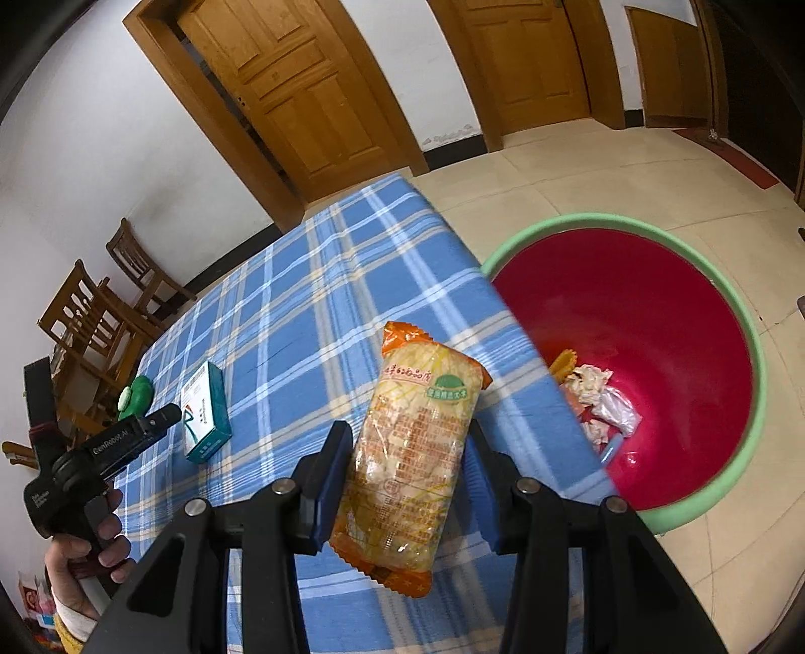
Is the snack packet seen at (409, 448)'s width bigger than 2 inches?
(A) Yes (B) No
(B) No
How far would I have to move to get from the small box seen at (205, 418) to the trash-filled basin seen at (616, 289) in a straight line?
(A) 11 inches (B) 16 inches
(B) 16 inches
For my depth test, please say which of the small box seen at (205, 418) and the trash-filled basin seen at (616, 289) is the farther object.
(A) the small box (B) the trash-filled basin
(B) the trash-filled basin
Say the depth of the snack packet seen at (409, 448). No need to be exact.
4 inches.
